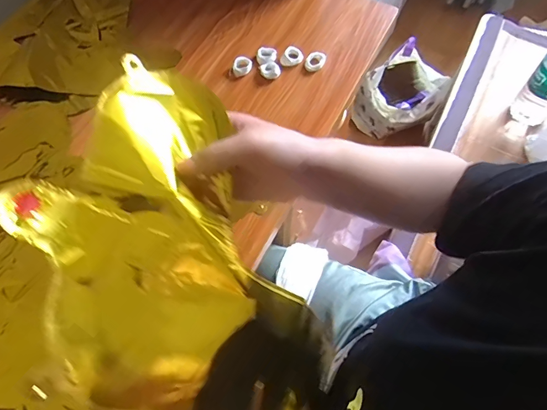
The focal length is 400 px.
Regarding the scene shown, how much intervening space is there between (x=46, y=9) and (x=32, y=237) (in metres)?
0.587

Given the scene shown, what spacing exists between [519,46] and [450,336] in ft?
3.531

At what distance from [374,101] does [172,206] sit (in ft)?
3.787

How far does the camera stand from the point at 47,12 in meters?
0.645

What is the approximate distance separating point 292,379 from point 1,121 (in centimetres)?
50.7

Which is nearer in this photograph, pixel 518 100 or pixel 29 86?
pixel 29 86

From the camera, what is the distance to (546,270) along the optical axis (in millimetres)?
247

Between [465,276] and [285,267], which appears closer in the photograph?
[465,276]

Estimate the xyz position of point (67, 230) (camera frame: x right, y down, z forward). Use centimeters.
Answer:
(-13.2, 1.6, 25.9)

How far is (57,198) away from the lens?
0.261 m

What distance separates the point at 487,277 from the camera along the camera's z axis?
28.4 cm

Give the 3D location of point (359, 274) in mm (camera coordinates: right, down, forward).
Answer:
(148, 120, 682)

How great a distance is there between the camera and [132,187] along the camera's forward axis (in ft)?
0.951

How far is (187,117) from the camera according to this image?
33.2 centimetres

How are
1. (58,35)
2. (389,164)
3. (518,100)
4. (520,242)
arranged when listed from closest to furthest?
(520,242)
(389,164)
(58,35)
(518,100)

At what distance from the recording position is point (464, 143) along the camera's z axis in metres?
0.915

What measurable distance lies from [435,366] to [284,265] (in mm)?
432

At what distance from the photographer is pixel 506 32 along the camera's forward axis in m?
1.044

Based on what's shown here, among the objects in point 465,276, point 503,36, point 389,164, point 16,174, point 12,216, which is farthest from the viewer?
point 503,36

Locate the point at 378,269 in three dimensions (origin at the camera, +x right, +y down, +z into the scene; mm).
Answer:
(204, 126, 773)

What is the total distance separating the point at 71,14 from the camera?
64.0cm

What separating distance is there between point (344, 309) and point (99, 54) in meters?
0.545

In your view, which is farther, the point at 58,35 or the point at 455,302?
the point at 58,35
